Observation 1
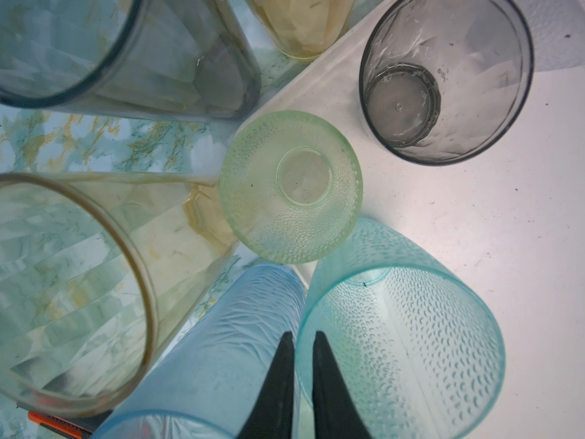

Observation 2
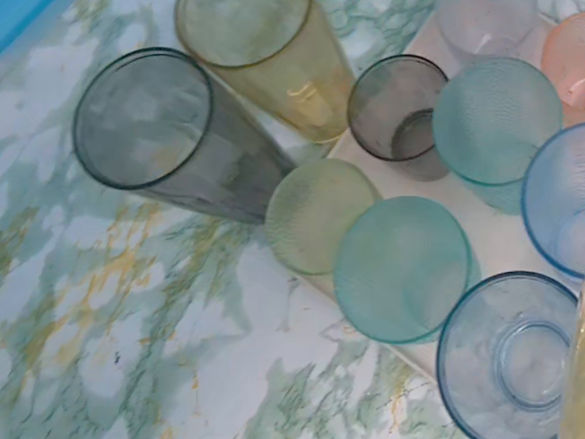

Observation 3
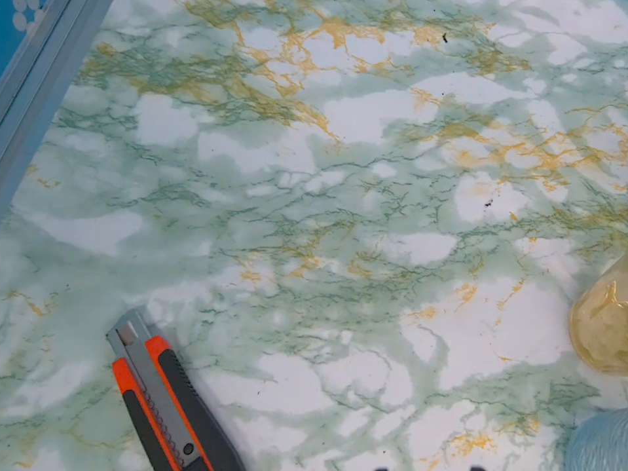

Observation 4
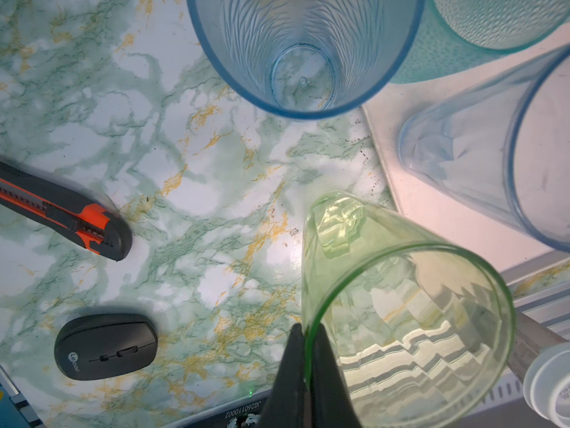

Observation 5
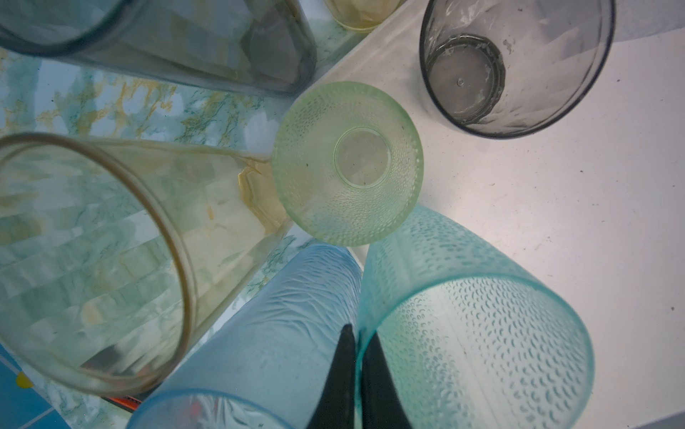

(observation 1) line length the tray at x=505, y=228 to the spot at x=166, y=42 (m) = 0.239
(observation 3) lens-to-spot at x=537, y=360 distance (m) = 0.277
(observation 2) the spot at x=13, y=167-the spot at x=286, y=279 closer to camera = spot at x=286, y=279
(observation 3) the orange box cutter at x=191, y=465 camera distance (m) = 0.262
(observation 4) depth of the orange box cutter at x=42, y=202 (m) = 0.243
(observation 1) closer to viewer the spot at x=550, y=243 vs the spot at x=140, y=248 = spot at x=140, y=248
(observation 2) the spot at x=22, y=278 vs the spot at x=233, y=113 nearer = spot at x=233, y=113
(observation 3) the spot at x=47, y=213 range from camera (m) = 0.340
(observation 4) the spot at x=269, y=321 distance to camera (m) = 0.277
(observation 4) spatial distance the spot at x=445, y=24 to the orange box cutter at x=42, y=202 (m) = 0.335
